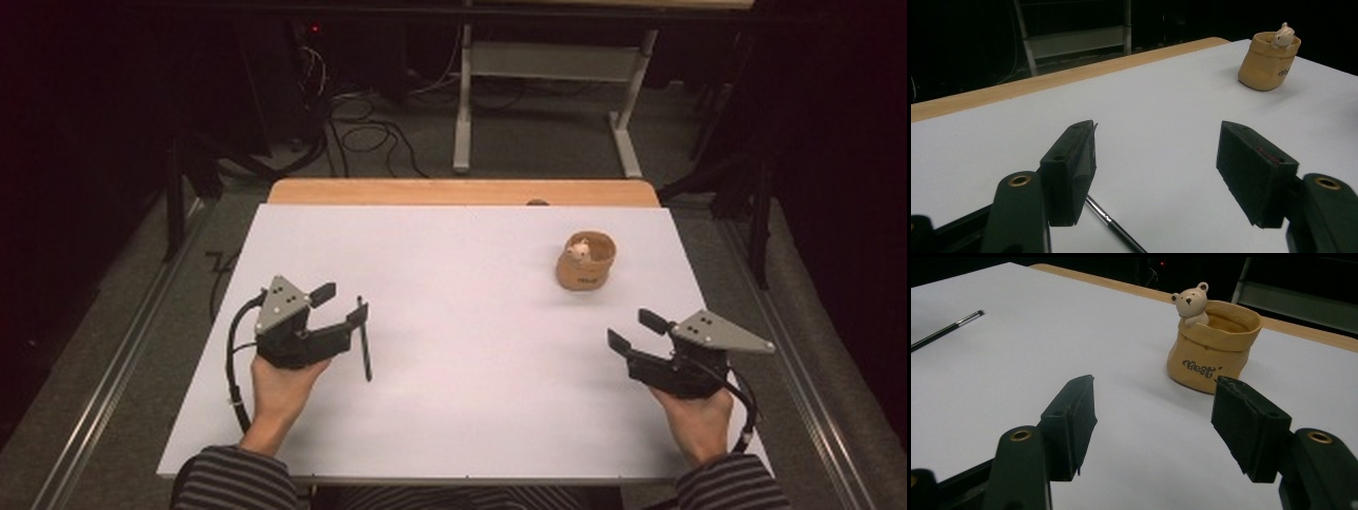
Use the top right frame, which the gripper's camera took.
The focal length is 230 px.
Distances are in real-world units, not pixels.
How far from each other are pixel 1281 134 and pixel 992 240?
1.136 ft

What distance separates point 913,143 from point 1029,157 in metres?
0.148

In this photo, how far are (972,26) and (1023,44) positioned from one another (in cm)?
28.4

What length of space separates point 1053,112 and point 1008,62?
153.8 centimetres

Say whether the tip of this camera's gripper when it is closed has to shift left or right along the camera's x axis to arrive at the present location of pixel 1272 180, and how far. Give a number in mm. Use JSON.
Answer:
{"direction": "right", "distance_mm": 32}

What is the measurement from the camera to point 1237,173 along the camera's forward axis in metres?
0.085

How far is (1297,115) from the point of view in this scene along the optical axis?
0.343 meters

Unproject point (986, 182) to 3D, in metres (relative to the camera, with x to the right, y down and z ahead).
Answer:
(-0.153, 0.057, 0.234)

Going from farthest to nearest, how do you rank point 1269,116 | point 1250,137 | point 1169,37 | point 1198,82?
point 1169,37 → point 1198,82 → point 1269,116 → point 1250,137

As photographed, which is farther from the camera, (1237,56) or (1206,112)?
(1237,56)

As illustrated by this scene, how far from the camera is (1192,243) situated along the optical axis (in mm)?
193

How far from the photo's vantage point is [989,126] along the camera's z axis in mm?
305

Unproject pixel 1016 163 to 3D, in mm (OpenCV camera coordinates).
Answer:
(-132, 41, 255)

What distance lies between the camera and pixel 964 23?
1256 mm

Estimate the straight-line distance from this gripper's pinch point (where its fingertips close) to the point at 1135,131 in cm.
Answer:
19.2

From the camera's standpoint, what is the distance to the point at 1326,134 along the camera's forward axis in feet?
1.015

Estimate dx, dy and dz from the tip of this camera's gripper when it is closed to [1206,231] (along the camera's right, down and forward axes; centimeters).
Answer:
(5.4, 8.5, 8.8)

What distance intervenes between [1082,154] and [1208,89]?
35.9cm

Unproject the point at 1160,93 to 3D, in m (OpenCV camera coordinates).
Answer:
(0.042, -0.056, 0.383)

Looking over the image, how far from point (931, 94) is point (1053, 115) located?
5.448ft

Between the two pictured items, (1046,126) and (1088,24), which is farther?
(1088,24)

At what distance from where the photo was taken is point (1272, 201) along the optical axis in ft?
0.229

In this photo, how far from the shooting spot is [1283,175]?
0.220 feet

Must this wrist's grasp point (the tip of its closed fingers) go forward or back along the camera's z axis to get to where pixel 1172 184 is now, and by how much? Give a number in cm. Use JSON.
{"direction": "forward", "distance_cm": 12.5}

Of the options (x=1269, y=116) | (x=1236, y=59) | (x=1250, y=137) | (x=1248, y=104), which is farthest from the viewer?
(x=1236, y=59)

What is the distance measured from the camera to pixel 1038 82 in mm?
445
